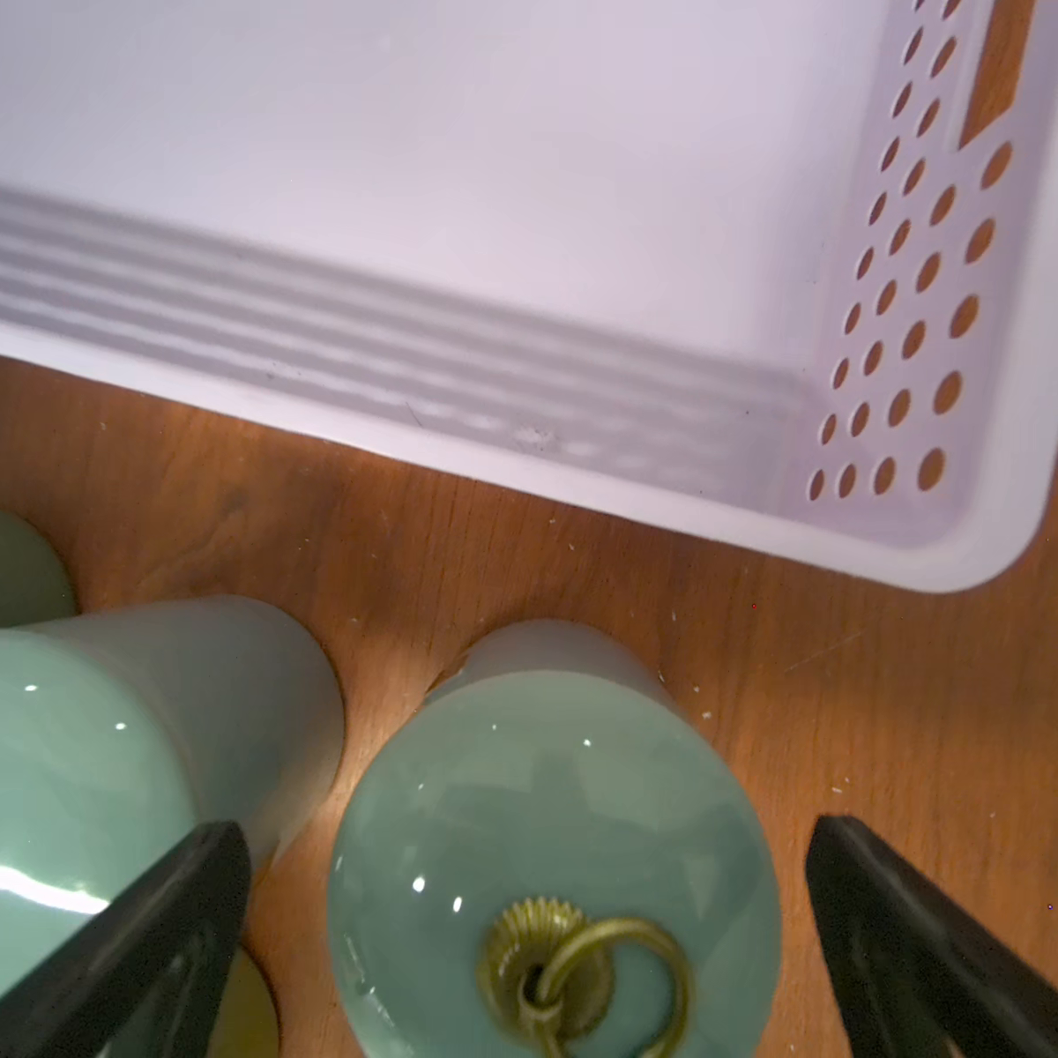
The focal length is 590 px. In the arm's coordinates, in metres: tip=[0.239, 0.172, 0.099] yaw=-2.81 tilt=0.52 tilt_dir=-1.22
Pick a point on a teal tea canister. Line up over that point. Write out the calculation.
Teal tea canister: at (555, 912)
Going straight down, the gripper lands at: (535, 859)
Error right in the picture ≈ 0.003 m
Error up in the picture ≈ -0.004 m
Picture right, in the arm's axes = (cos(yaw), sin(yaw)) = (cos(-2.81), sin(-2.81)) = (-0.946, -0.326)
Picture up, in the arm's axes = (-sin(yaw), cos(yaw)) = (0.326, -0.946)
Move = error right × picture right + error up × picture up = 0.003 × (-0.946, -0.326) + (-0.004) × (0.326, -0.946) = (-0.004, 0.003) m
Goal = tip + move = (0.239, 0.172) + (-0.004, 0.003) = (0.235, 0.175) m
Distance to move = √((-0.004)² + 0.003²) = 0.005 m
Lined up before moving (within 0.02 m)? 0.005 < 0.02, so yes
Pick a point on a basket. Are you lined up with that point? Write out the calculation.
Basket: at (632, 258)
Going straight down, the gripper lands at: (535, 859)
Error right in the picture ≈ 0.028 m
Error up in the picture ≈ 0.132 m
Picture right, in the arm's axes = (cos(yaw), sin(yaw)) = (cos(-2.81), sin(-2.81)) = (-0.946, -0.326)
Picture up, in the arm's axes = (-sin(yaw), cos(yaw)) = (0.326, -0.946)
Move = error right × picture right + error up × picture up = 0.028 × (-0.946, -0.326) + 0.132 × (0.326, -0.946) = (0.017, -0.134) m
Goal = tip + move = (0.239, 0.172) + (0.017, -0.134) = (0.256, 0.038) m
Distance to move = √(0.017² + (-0.134)²) = 0.135 m
Lined up (within 0.02 m)? 0.135 ≥ 0.02, so no
